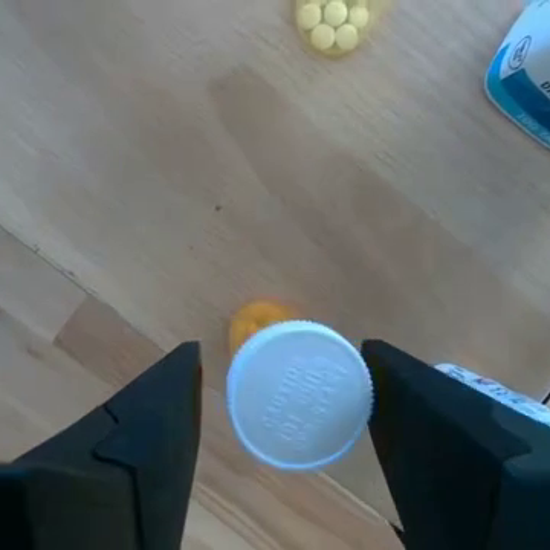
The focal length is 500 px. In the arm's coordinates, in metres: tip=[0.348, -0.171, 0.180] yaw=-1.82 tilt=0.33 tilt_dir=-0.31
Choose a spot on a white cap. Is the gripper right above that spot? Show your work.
White cap: pixel (298, 390)
Spot straight below the gripper: (289, 359)
Gap right in the picture ~ -0.002 m
Gap up in the picture ~ -0.001 m
Picture right, in the arm's axes = (cos(yaw), sin(yaw)) = (cos(-1.82), sin(-1.82)) = (-0.247, -0.969)
Picture up, in the arm's axes = (-sin(yaw), cos(yaw)) = (0.969, -0.247)
Move = gap right * picture right + gap up * picture up = -0.002 * (-0.247, -0.969) + (-0.001) * (0.969, -0.247) = (0.000, 0.002) m
Target = tip + move = (0.348, -0.171) + (0.000, 0.002) = (0.348, -0.169) m
Distance to move = sqrt(0.000**2 + 0.002**2) = 0.002 m
Lined up (within 0.02 m)? 0.002 < 0.02, so yes
